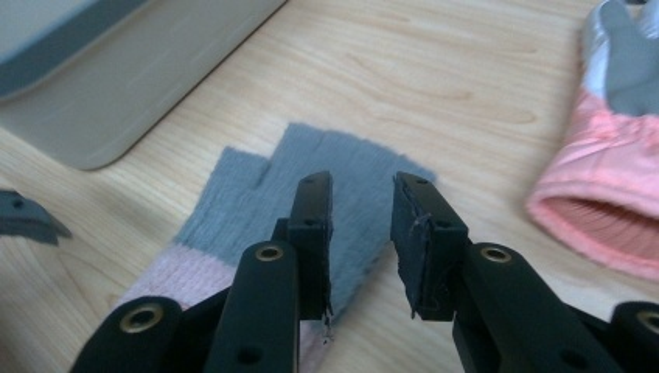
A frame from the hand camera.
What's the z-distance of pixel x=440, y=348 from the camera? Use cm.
Pixel x=440, y=348 sits about 15.3 centimeters away.
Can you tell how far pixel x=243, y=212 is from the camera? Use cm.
That's 18.5 centimeters.
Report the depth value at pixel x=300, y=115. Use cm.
Depth: 23.5 centimeters.
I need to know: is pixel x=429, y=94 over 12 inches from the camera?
No
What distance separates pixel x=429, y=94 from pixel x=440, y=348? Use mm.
They're about 160 millimeters apart.
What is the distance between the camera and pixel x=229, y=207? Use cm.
Close to 18.6 centimeters.
